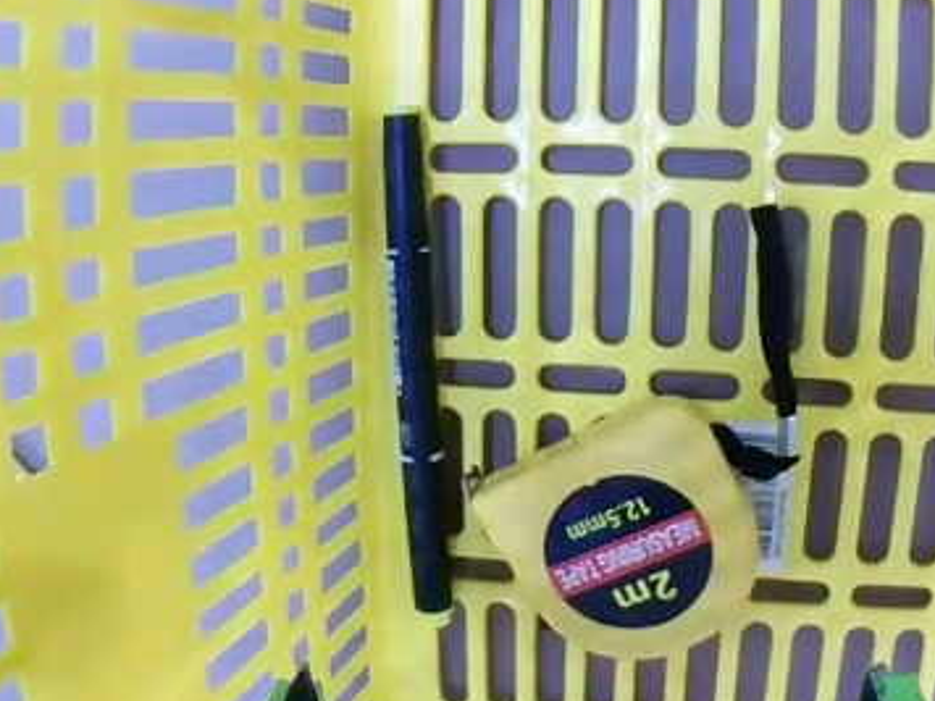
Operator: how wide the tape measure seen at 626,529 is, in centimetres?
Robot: approx. 5.7cm
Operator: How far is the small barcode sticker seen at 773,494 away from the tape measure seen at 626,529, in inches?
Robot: approx. 1.6in
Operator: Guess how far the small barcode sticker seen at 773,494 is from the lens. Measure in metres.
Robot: approx. 0.234m
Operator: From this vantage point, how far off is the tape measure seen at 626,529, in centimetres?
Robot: approx. 21.9cm
